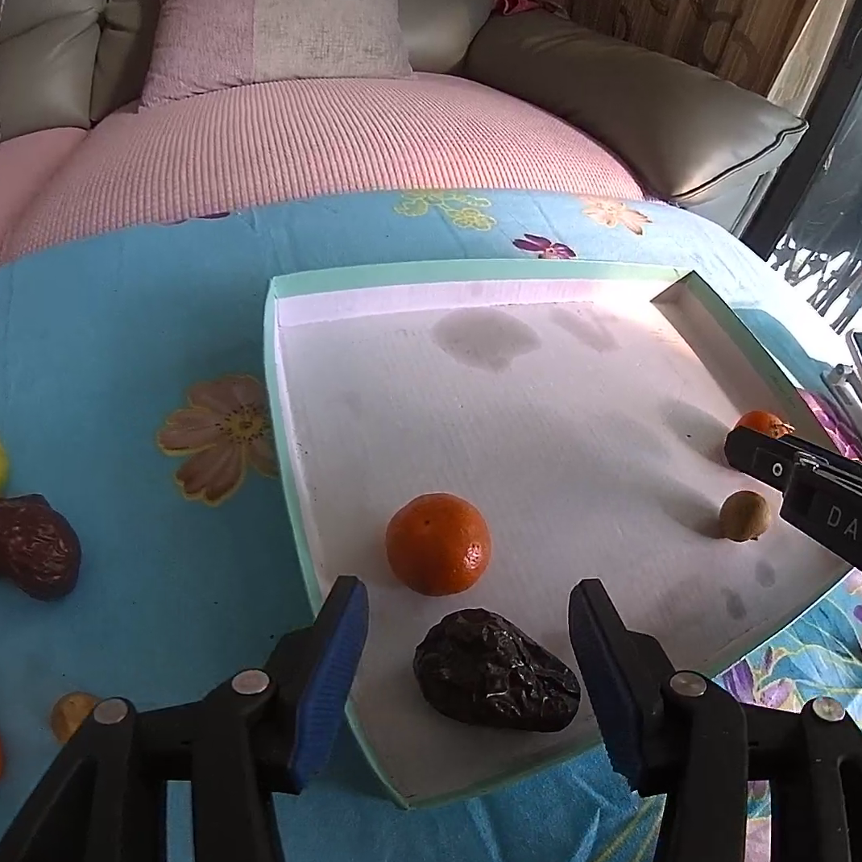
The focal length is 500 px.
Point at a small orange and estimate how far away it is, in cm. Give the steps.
Position in the image: (439, 538)
Edges: (385, 544), (491, 544)
Size in pixels = 491 - 385 = 106 px
True size ≈ 3.5 cm
Distance = focal length × true size / size in pixels = 500 × 3.5 / 106 = 16.5 cm
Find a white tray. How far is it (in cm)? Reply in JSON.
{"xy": [573, 396], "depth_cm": 25.1}
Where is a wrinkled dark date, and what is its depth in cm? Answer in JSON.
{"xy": [45, 567], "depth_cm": 12.7}
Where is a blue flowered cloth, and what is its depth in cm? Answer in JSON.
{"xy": [113, 357], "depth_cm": 21.0}
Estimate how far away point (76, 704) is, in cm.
10.8
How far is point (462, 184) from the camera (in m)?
0.41
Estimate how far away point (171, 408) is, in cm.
20.2
